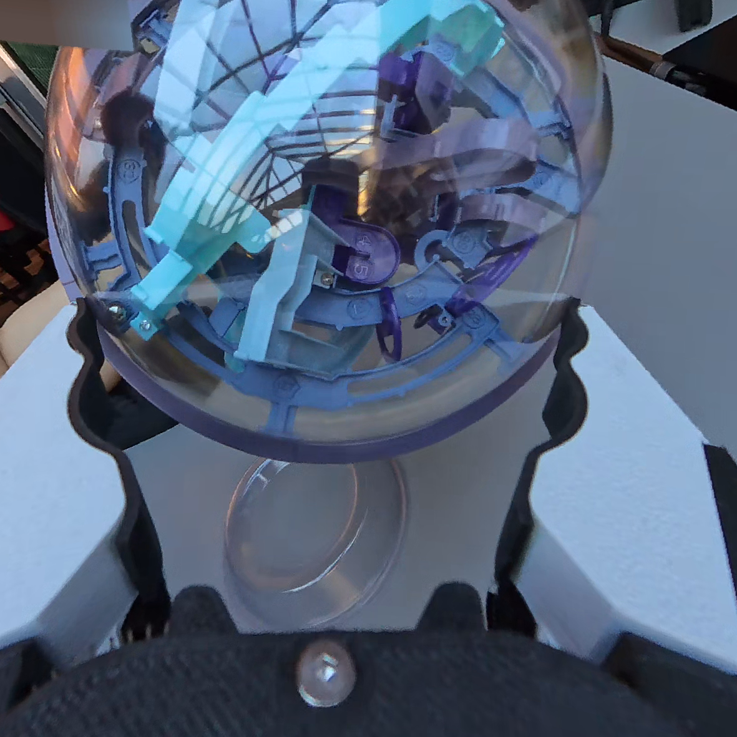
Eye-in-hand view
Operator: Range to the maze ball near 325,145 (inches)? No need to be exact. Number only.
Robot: 4
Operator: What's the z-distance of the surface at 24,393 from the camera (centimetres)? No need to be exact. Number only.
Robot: 9
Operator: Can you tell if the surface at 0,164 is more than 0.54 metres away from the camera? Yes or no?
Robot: yes
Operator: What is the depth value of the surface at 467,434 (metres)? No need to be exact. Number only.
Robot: 0.27
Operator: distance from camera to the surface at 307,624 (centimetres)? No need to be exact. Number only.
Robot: 25
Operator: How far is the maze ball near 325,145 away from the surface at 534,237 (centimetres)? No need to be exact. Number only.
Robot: 5
